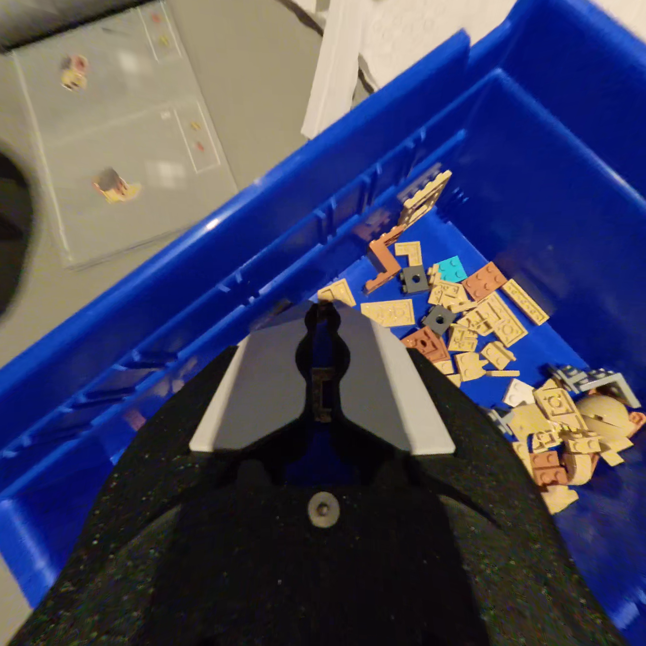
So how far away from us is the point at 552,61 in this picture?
approximately 9.6 centimeters
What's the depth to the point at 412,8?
approximately 16.9 centimeters
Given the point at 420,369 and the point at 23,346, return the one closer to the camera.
the point at 420,369
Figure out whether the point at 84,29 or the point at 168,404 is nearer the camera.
the point at 168,404
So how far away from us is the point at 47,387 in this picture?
approximately 8.3 centimeters
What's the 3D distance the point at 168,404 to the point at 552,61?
approximately 17.0 centimeters
